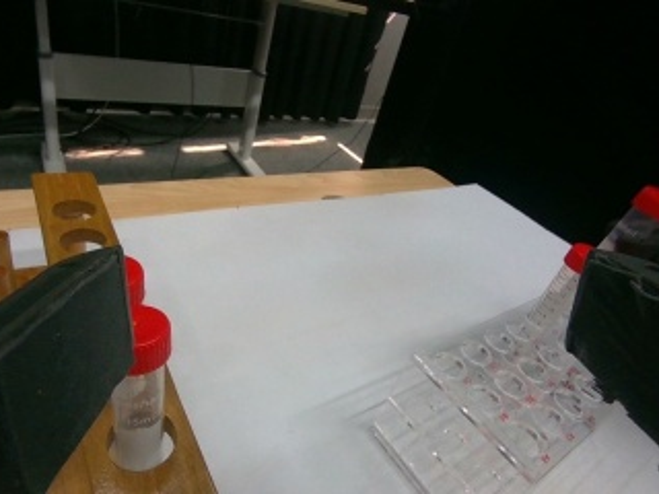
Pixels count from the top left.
Checking the wooden rack @ (79, 219) against the point at (311, 136), the farther from the camera turns out to be the point at (311, 136).
A string stretched from the wooden rack @ (79, 219) to the point at (334, 95) would measure 2.50 m.
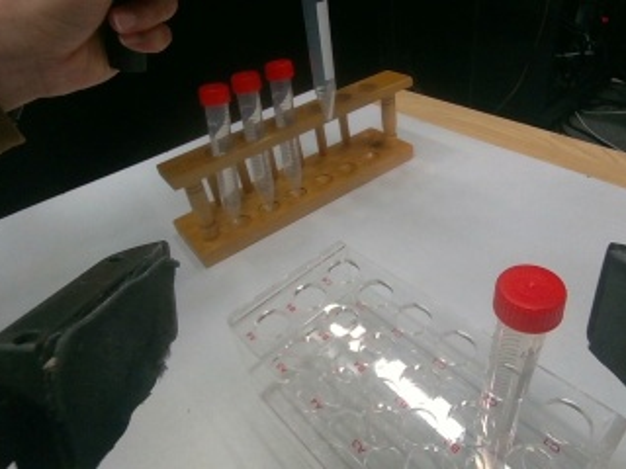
Checking the point at (216, 255) against the point at (623, 92), the farther from the camera turns out to be the point at (623, 92).
A string stretched from the point at (421, 215) to the point at (321, 350) would measure 0.21 m.
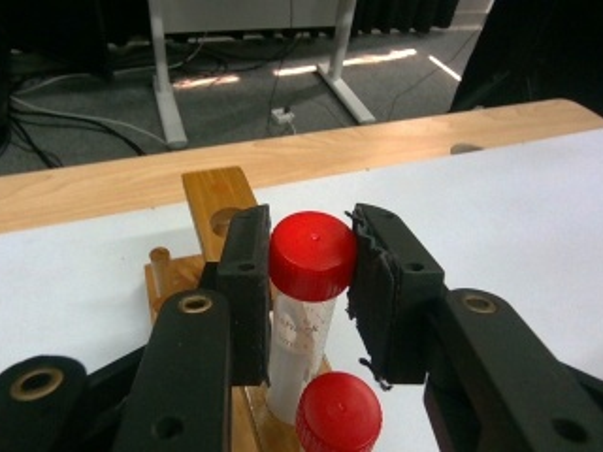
Checking the point at (244, 332) against the wooden rack @ (215, 196), the farther from the camera turns out to be the wooden rack @ (215, 196).
A string stretched from the point at (72, 217) to the wooden rack @ (215, 196) would measure 0.18 m.
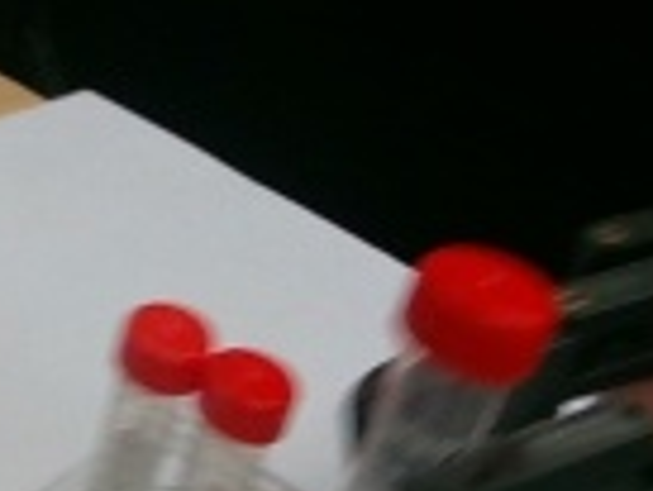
Checking the point at (169, 350) against the point at (550, 317), the farther from the camera turns out to be the point at (169, 350).
A string stretched from the point at (550, 317) to the point at (641, 374) would measure 0.06 m.
